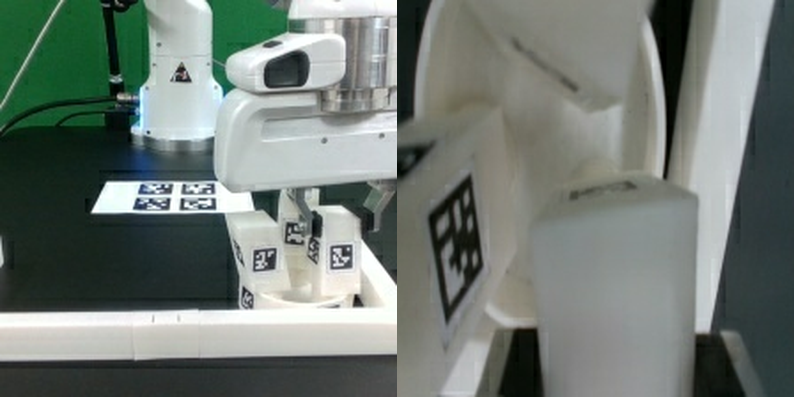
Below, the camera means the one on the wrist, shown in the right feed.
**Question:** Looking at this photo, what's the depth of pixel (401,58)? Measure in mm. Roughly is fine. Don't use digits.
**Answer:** One hundred forty millimetres.

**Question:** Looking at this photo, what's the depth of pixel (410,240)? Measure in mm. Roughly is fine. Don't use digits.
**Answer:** Seventy-eight millimetres.

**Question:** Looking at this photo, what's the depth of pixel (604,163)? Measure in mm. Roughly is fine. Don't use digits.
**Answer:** One hundred forty-five millimetres.

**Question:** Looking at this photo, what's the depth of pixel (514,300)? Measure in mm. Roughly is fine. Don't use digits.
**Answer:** One hundred forty-five millimetres.

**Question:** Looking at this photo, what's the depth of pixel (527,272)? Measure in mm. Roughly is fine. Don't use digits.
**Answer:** One hundred fifty-five millimetres.

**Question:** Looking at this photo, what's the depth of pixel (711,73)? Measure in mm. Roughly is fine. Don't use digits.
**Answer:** One hundred sixteen millimetres.

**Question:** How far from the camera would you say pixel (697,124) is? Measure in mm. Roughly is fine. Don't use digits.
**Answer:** One hundred twenty-three millimetres.

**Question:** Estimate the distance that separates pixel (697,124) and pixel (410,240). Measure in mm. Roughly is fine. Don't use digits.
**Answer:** One hundred five millimetres.

